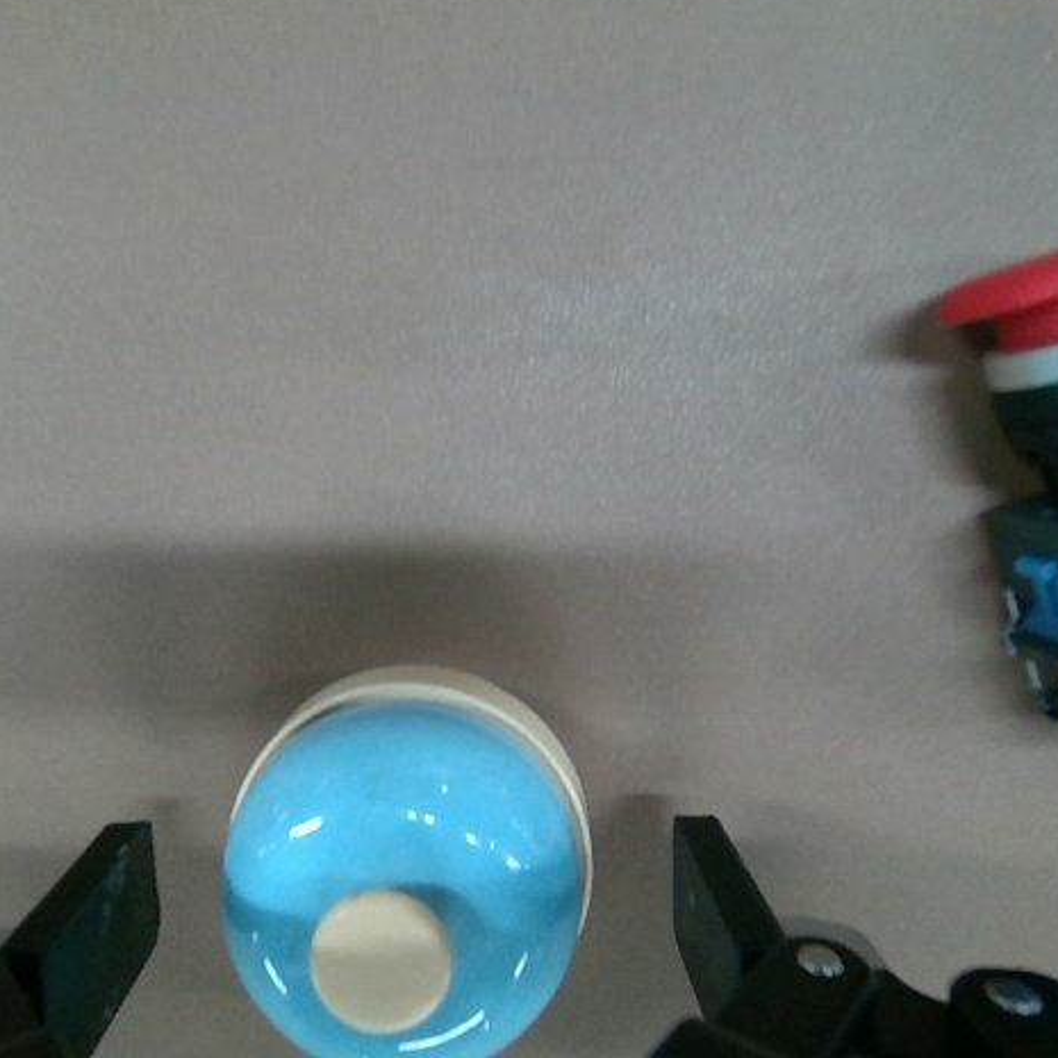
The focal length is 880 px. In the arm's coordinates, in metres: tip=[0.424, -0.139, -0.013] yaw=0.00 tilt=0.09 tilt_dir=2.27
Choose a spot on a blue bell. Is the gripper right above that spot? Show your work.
Blue bell: at (412, 865)
Going straight down, the gripper lands at: (413, 836)
Error right in the picture ≈ 0.004 m
Error up in the picture ≈ 0.010 m (measured in the arm's xy plane; from this camera angle, the point appears below the landing spot)
Picture right, in the arm's axes = (cos(yaw), sin(yaw)) = (cos(0.00), sin(0.00)) = (1.000, 0.000)
Picture up, in the arm's axes = (-sin(yaw), cos(yaw)) = (0.000, 1.000)
Move = error right * picture right + error up * picture up = 0.004 * (1.000, 0.000) + 0.010 * (0.000, 1.000) = (0.004, 0.010) m
Target = tip + move = (0.424, -0.139) + (0.004, 0.010) = (0.428, -0.129) m
Distance to move = sqrt(0.004^2 + 0.010^2) = 0.011 m
Lined up (within 0.02 m)? 0.011 < 0.02, so yes
